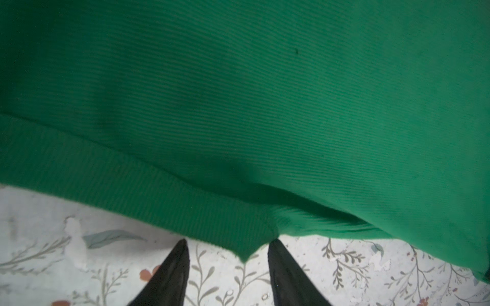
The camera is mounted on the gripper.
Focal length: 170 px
[request] The gripper should point straight at the green cloth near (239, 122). How far must it move in each in-plane direction? Reply in plain English.
[reply] It needs 0.5 cm to the right and 6.2 cm up.
[request] Project the fingertip-to-green cloth vector onto the approach axis: how long is it? Reply in plain English.
[reply] Something like 1.9 cm.
